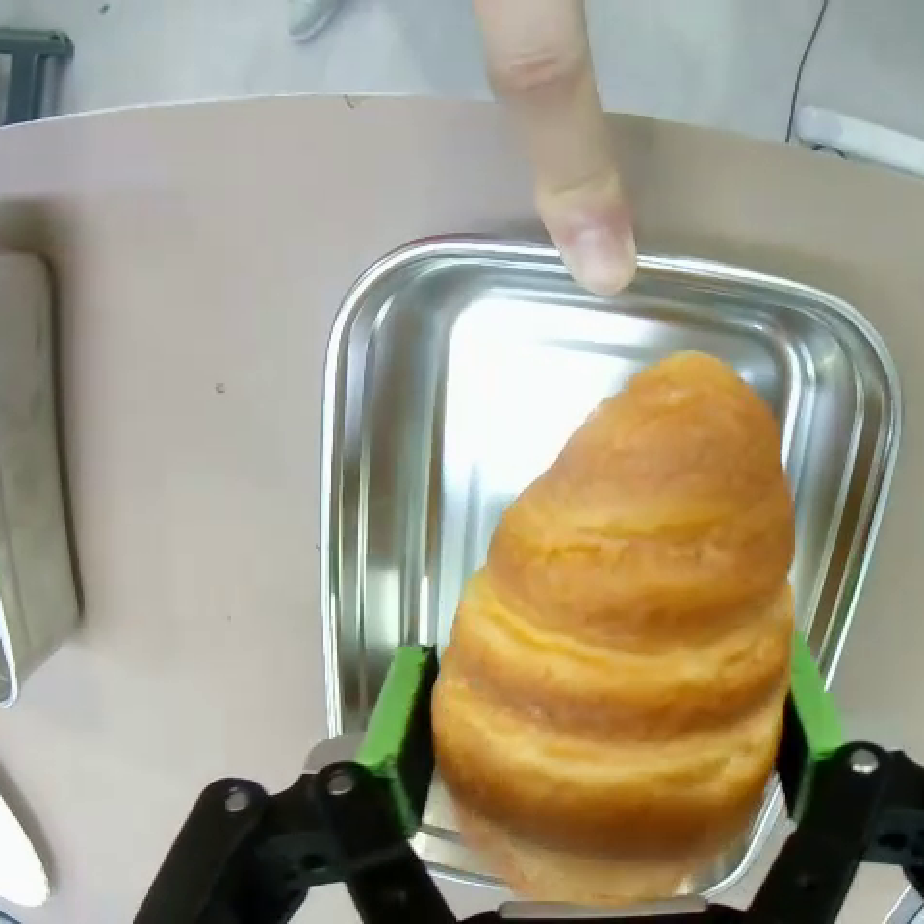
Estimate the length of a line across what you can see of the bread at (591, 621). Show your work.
Physical span ≈ 5.4 cm
Endpoints: (462, 598), (788, 656)
Span in the image = √((788 − 462)² + (656 − 598)²) = 331 px
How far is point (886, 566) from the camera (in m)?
0.208
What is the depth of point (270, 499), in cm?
22.0
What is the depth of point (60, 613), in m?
0.226
